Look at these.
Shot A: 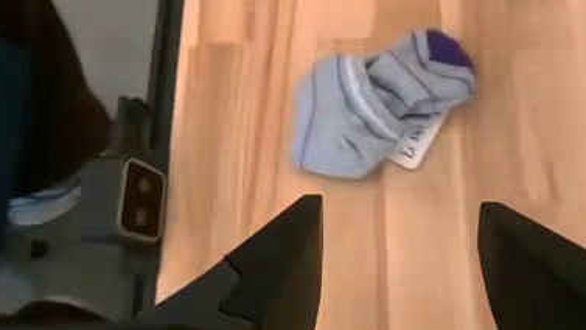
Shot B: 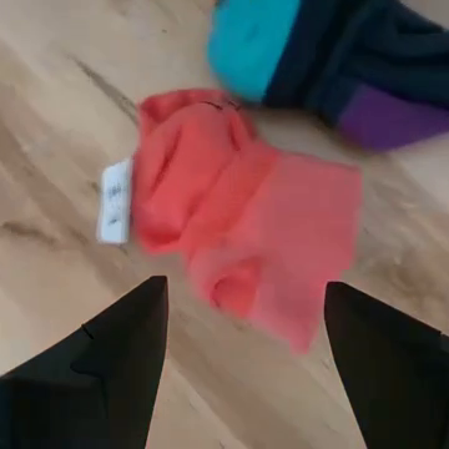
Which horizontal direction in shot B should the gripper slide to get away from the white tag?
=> right
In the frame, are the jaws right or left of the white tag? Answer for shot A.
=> left
